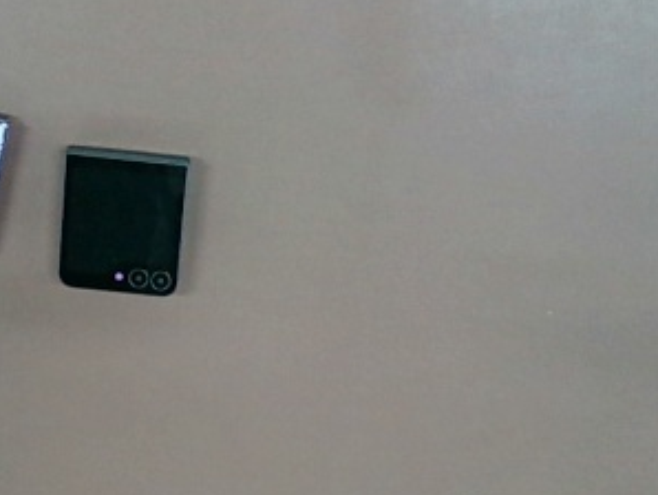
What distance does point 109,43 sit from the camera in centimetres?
48.2

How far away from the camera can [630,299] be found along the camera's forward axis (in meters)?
0.550

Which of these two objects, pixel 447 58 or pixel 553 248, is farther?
pixel 553 248

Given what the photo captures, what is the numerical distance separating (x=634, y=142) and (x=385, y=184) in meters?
0.151

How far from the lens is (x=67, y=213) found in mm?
496

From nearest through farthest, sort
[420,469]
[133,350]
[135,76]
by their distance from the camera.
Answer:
[135,76], [133,350], [420,469]

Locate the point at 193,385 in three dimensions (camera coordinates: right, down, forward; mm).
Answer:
(-86, 86, 535)

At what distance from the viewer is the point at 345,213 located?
1.703ft

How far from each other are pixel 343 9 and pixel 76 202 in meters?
0.192

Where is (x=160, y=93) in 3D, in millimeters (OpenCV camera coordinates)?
(-99, -90, 491)

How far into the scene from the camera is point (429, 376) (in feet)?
1.800

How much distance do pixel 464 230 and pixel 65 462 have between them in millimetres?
290

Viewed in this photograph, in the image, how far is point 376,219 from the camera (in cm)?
52.2

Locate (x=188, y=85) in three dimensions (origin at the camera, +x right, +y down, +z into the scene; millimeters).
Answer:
(-82, -95, 492)

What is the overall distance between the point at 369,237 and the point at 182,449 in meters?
0.180

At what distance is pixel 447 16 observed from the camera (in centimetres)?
49.7

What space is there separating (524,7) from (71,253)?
0.303 metres

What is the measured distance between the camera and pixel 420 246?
0.528m

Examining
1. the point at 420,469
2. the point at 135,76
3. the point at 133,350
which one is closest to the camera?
the point at 135,76

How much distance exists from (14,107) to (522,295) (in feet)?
1.074

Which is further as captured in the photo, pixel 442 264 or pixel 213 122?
pixel 442 264

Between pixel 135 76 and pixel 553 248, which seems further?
pixel 553 248

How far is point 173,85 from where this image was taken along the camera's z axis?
1.611 ft
